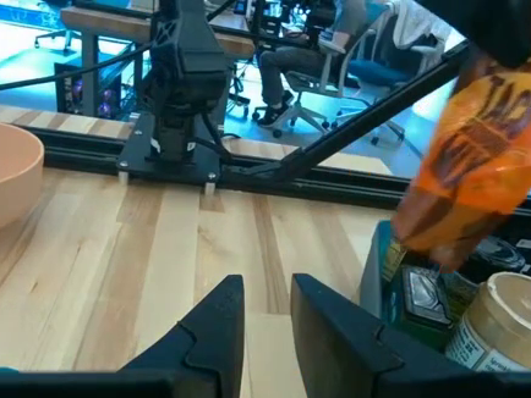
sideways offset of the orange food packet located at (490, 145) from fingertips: 113 mm to the right
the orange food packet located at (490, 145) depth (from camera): 191 mm
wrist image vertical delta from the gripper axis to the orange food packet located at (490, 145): 26 mm up
